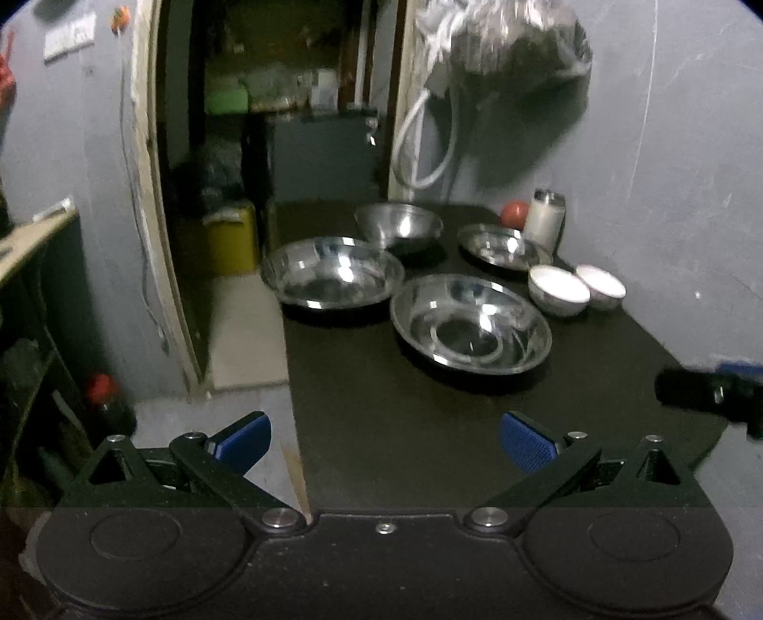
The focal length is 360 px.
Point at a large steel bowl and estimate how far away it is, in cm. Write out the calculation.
Pixel: (396, 224)
Edges: (358, 226), (441, 232)
Apparent span = sqrt((441 - 358)^2 + (232 - 226)^2) = 83 px
True span ≈ 12.1 cm
Distance = focal length * true span / apparent span = 360 * 12.1 / 83 = 52.5 cm
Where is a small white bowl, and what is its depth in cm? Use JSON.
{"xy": [608, 291], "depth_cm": 44.4}
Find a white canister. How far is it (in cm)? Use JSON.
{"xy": [547, 207], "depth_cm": 54.9}
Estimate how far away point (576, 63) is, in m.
0.398
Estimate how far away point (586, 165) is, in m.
0.495
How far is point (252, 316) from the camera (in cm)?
157.1
